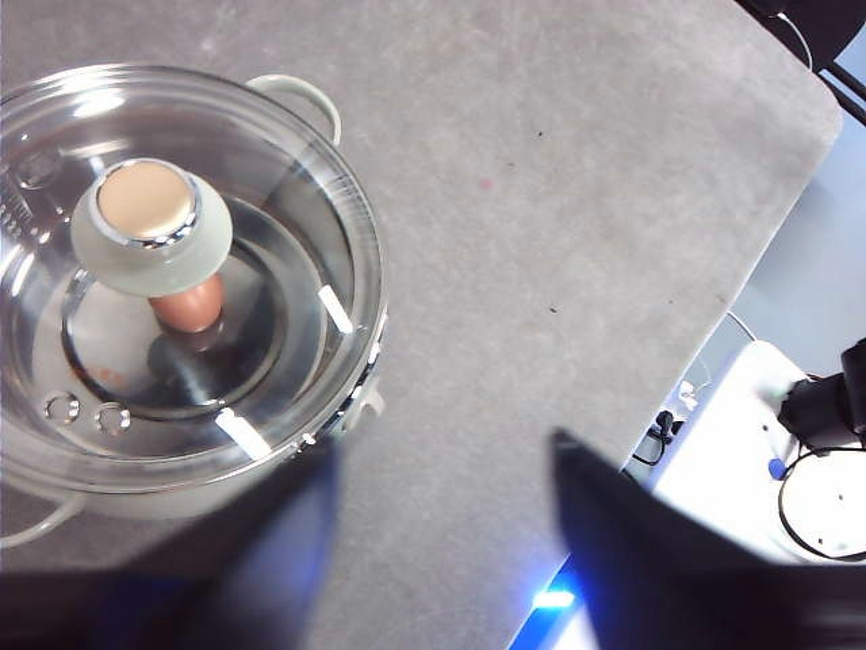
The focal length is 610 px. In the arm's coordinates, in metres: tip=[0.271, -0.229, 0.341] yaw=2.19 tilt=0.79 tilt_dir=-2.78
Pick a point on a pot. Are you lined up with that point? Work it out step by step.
Pot: pixel (257, 271)
Spot straight below the gripper: (327, 546)
Gap right in the image ≈ -0.067 m
Gap up in the image ≈ 0.192 m
Image right, in the arm's axes = (cos(yaw), sin(yaw)) = (cos(2.19), sin(2.19)) = (-0.580, 0.814)
Image up, in the arm's axes = (-sin(yaw), cos(yaw)) = (-0.814, -0.580)
Move = gap right * image right + gap up * image up = -0.067 * (-0.580, 0.814) + 0.192 * (-0.814, -0.580) = (-0.117, -0.166) m
Target = tip + move = (0.271, -0.229) + (-0.117, -0.166) = (0.154, -0.395) m
Distance to move = sqrt((-0.117)^2 + (-0.166)^2) = 0.203 m
Lined up (within 0.02 m)? 0.203 >= 0.02, so no
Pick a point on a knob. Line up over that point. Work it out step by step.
Knob: pixel (188, 305)
Spot straight below the gripper: (327, 546)
Gap right in the image ≈ -0.101 m
Gap up in the image ≈ 0.137 m
Image right, in the arm's axes = (cos(yaw), sin(yaw)) = (cos(2.19), sin(2.19)) = (-0.580, 0.814)
Image up, in the arm's axes = (-sin(yaw), cos(yaw)) = (-0.814, -0.580)
Move = gap right * image right + gap up * image up = -0.101 * (-0.580, 0.814) + 0.137 * (-0.814, -0.580) = (-0.053, -0.162) m
Target = tip + move = (0.271, -0.229) + (-0.053, -0.162) = (0.218, -0.391) m
Distance to move = sqrt((-0.053)^2 + (-0.162)^2) = 0.170 m
Lined up already (within 0.02 m)? 0.170 >= 0.02, so no
